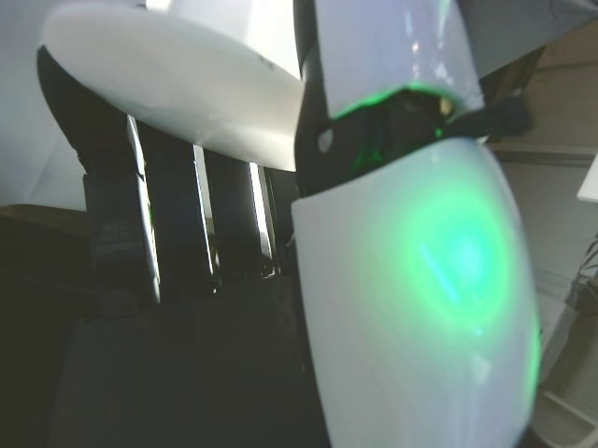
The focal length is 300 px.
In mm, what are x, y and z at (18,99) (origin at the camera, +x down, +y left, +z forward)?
(-107, 228, 226)

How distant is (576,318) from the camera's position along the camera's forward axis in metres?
1.15

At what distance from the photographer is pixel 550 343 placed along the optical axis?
115.7 centimetres

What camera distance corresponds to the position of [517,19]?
0.47 m

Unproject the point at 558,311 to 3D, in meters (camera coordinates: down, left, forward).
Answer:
(0.325, -1.055, 1.170)

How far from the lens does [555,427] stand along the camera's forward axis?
1126mm

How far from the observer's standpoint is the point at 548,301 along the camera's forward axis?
3.971 feet

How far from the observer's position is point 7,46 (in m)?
0.21

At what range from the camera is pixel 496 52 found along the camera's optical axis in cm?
52.6

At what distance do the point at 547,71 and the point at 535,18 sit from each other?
1408 millimetres

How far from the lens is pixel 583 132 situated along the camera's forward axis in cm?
128.2

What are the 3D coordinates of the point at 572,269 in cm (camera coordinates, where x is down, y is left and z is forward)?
(15.5, -113.7, 119.4)

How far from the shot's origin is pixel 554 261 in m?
1.25
